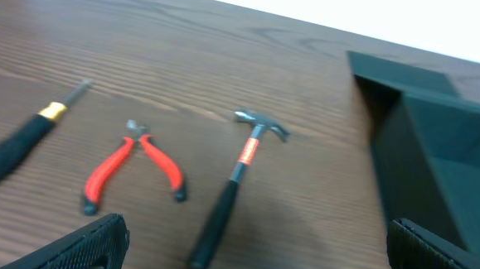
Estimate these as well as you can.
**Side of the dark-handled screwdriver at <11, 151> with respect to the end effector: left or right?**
Left

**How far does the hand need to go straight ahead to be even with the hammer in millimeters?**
About 218 mm

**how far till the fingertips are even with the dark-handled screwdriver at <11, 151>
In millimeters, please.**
About 126 mm

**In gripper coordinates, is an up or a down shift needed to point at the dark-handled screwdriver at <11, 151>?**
Down

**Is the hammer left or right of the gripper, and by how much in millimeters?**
Right 6 mm

